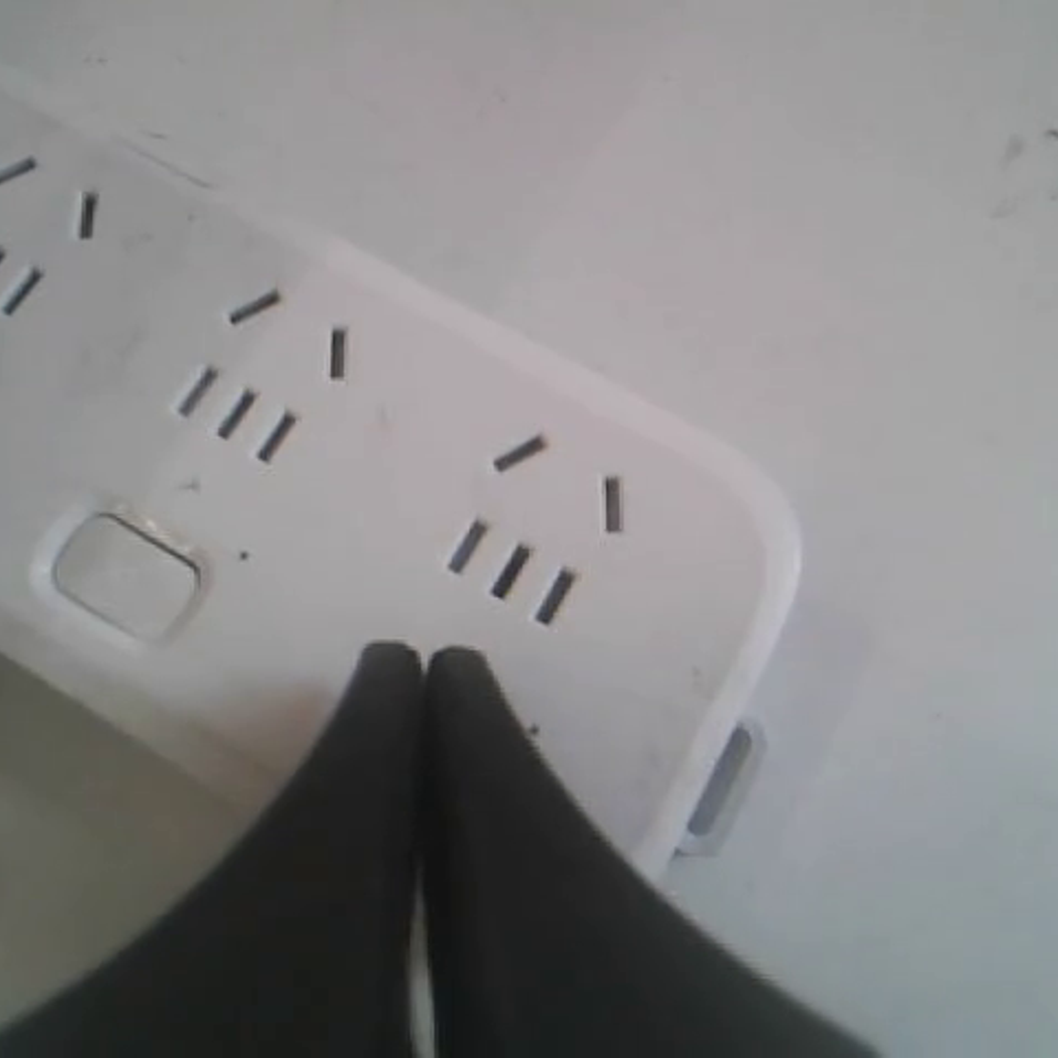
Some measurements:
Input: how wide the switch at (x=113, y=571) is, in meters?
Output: The switch at (x=113, y=571): about 0.010 meters.
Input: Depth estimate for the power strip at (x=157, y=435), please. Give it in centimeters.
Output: Maybe 12.9 centimeters.
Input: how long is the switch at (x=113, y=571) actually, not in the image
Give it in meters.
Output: Somewhere around 0.016 meters.
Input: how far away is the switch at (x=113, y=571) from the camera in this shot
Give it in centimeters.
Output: Estimated at 12.4 centimeters.
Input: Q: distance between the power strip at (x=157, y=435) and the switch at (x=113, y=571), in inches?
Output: Around 0.7 inches.
